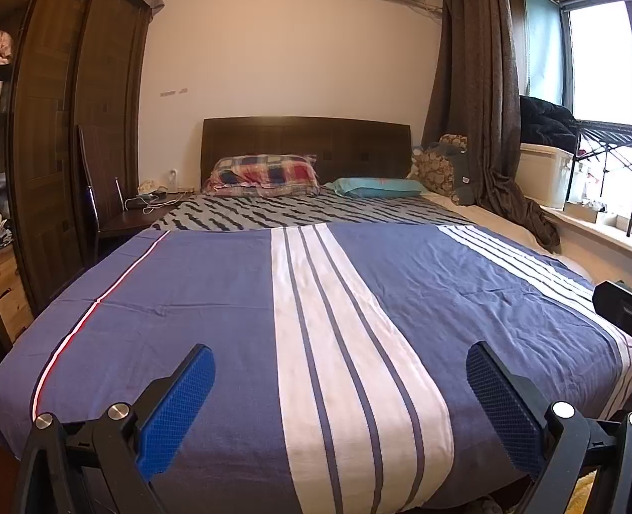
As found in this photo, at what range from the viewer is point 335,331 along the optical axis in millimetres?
506

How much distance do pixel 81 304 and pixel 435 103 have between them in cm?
239.5

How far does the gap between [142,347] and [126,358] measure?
0.121ft

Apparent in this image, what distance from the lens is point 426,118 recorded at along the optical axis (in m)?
2.102

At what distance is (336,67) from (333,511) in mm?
2355

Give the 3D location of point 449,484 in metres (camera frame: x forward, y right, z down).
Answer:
(0.330, 0.187, 0.335)

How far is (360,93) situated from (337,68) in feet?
0.822

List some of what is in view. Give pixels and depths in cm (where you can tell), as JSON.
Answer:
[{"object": "curtain", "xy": [483, 86], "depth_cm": 139.8}, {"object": "bed", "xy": [222, 316], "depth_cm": 54.2}, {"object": "brown wardrobe", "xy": [66, 136]}, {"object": "chair", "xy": [107, 207], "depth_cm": 153.5}]

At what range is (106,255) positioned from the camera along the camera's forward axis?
146.0 centimetres

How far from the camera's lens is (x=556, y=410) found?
5.7 cm

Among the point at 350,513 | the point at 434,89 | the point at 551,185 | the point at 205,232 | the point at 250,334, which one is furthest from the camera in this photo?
the point at 434,89

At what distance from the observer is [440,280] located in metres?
0.702

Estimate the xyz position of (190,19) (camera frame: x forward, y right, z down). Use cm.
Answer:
(166.1, -98.5, -175.9)

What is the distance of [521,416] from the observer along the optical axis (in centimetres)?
6.5

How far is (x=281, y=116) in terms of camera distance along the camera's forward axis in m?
2.008

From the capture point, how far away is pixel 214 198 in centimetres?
165.8

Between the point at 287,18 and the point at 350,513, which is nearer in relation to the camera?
the point at 350,513

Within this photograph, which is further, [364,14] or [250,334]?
[364,14]
